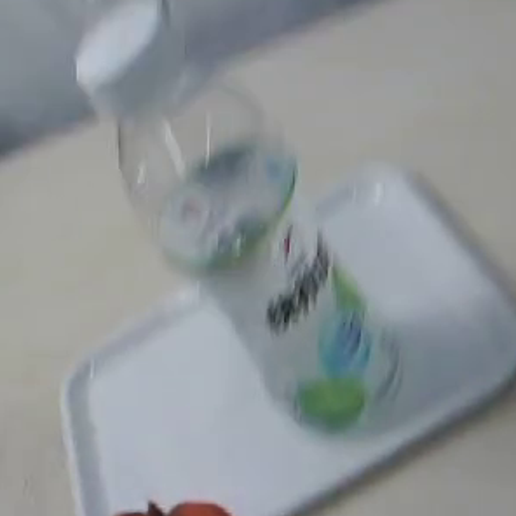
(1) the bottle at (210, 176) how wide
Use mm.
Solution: 62 mm
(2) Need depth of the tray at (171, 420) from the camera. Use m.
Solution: 0.528 m
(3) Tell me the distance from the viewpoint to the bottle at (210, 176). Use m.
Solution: 0.333 m
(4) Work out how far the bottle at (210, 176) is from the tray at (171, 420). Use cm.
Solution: 22.5 cm
